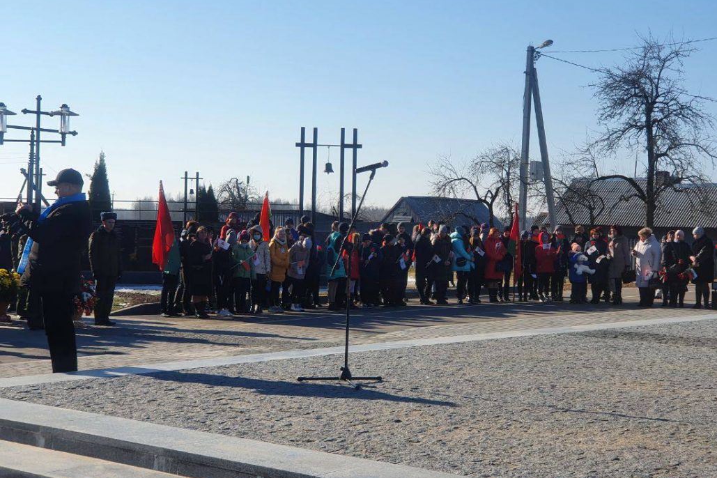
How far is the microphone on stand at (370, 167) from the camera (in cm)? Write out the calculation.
Opposite edges: (355, 172), (388, 163)
Actual size ≈ 32.1 cm
Size in the image = √((388 − 355)² + (172 − 163)²) = 34 px
Focal length ≈ 960 px
Distance = focal length × actual size ÷ size in the image = 960 × 32.1 ÷ 34 = 906.4 cm
